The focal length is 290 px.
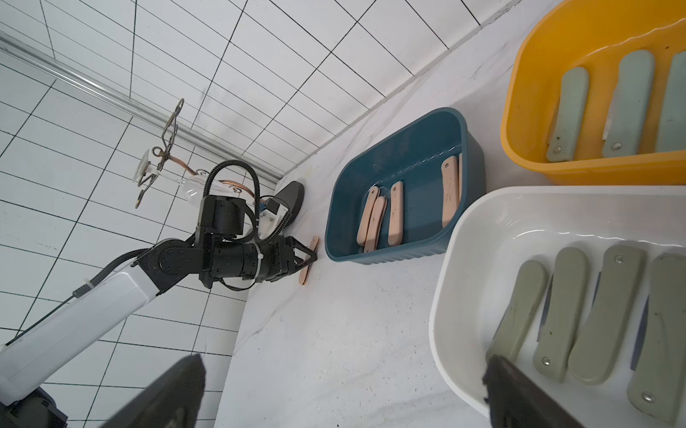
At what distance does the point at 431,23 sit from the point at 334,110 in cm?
27.7

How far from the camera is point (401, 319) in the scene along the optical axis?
36.9 cm

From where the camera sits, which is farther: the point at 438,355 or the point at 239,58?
the point at 239,58

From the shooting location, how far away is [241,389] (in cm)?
65.9

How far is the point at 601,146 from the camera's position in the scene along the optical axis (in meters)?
0.250

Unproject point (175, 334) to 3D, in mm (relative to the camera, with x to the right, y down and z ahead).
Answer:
(-431, 288, 740)

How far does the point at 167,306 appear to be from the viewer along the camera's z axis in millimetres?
744

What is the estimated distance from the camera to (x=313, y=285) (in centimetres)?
56.4

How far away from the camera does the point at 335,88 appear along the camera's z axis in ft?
2.038

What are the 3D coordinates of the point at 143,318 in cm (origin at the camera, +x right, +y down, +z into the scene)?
(-49.1, 23.9, 70.7)

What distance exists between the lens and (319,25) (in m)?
0.504

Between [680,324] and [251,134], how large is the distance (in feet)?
2.771

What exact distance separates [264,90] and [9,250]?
0.617 m

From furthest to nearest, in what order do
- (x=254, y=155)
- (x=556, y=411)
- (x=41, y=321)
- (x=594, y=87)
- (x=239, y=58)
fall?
(x=254, y=155) > (x=239, y=58) > (x=41, y=321) > (x=594, y=87) > (x=556, y=411)

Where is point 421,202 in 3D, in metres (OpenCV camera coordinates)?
(0.111, -0.015, 0.409)

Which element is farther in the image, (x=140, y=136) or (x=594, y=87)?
(x=140, y=136)

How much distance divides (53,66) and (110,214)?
363mm

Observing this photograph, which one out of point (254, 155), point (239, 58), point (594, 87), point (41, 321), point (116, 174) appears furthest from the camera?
point (254, 155)

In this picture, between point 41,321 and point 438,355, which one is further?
point 41,321

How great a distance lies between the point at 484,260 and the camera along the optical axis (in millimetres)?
285

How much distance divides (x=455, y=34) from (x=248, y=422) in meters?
0.787

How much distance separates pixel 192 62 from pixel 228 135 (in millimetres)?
245

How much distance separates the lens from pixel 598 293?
21.8 cm
